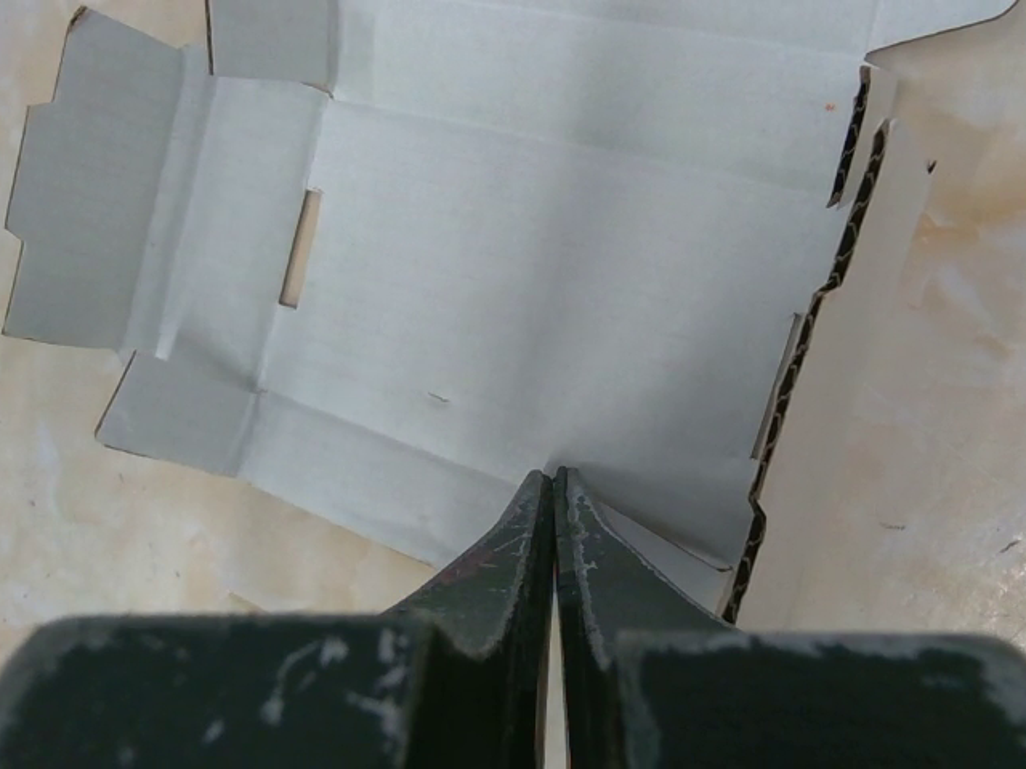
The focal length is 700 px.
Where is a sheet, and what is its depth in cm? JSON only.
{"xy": [537, 273], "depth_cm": 14.6}
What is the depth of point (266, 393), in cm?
17.1
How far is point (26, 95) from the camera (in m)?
0.194
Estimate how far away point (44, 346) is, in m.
0.194
